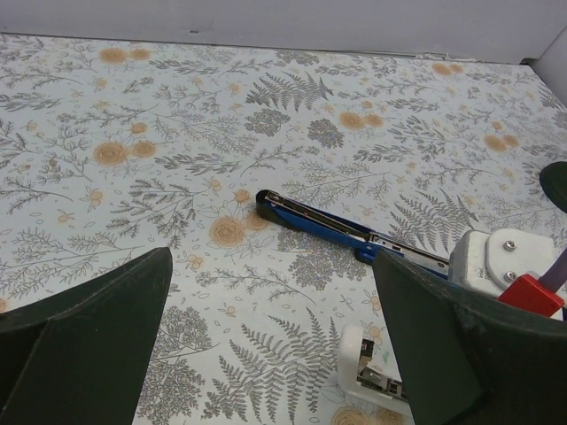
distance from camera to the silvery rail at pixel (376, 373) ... 12.2 inches
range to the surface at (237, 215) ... 16.6 inches
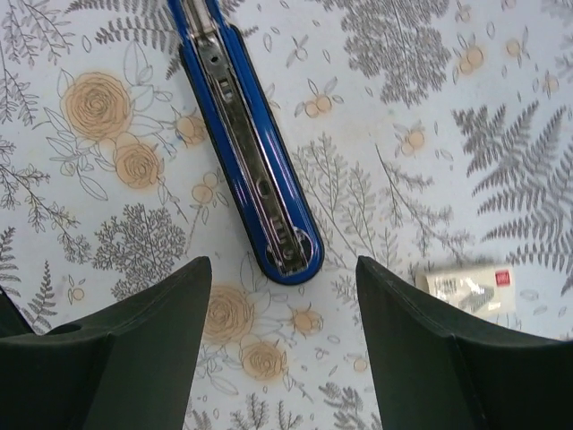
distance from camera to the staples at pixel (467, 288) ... 8.2 inches
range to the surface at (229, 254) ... 8.7 inches
